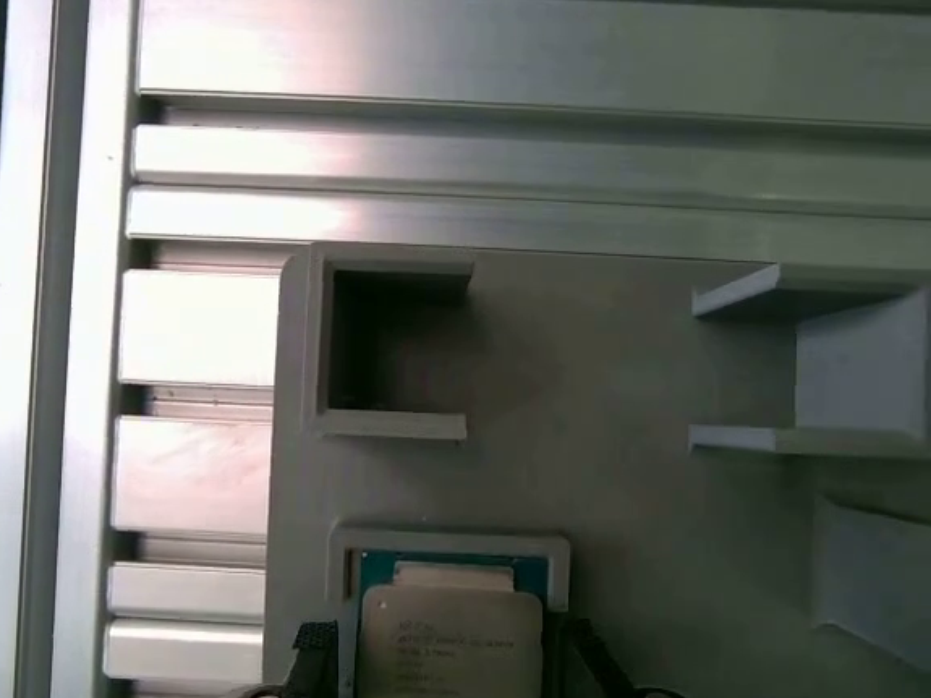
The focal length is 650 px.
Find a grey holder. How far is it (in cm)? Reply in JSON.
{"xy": [860, 319], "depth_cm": 14.2}
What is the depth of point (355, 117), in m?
0.178
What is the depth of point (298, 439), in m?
0.166
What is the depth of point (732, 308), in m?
0.152
